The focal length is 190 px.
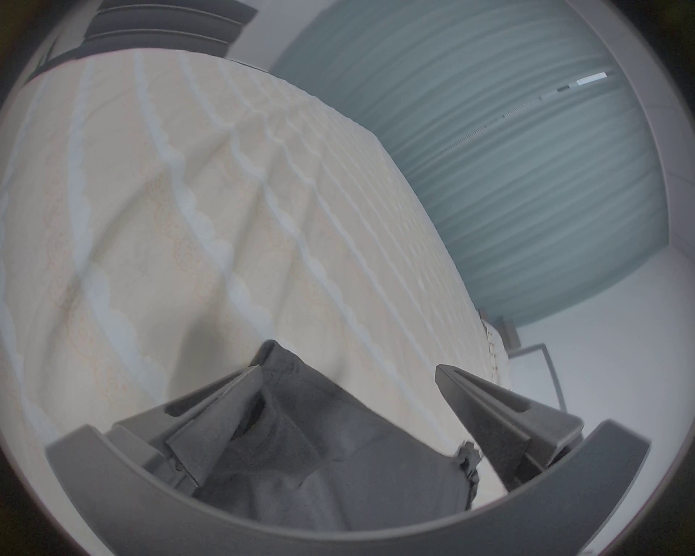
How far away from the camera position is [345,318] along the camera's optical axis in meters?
0.183

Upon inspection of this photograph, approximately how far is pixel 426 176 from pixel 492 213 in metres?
0.535

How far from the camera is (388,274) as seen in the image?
289 mm

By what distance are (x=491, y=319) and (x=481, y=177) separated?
129.5 centimetres

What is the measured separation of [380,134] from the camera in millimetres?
1120

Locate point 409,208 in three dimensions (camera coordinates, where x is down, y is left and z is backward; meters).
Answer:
(-0.257, -0.232, -0.646)

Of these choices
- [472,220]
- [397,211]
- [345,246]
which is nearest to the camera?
[345,246]

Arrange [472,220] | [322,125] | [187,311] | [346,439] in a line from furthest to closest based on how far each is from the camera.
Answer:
[472,220]
[322,125]
[346,439]
[187,311]

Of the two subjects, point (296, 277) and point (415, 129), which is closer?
point (296, 277)

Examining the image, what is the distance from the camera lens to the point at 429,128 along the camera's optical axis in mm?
982

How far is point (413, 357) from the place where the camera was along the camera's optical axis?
0.833 feet

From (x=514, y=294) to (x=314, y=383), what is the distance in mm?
1898

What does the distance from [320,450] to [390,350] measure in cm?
14.1

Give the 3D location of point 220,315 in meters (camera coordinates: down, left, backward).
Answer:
(0.023, 0.077, -0.101)

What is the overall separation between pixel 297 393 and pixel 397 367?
14.8 centimetres

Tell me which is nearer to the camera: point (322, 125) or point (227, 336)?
point (227, 336)

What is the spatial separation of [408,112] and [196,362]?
156.3cm

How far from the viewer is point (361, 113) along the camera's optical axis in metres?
1.093

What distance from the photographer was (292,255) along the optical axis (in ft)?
0.535

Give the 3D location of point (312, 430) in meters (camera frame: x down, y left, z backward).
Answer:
(0.102, 0.022, -0.104)

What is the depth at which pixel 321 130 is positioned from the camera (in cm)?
34.4

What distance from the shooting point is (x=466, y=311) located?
2.528ft

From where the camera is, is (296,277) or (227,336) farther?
(296,277)
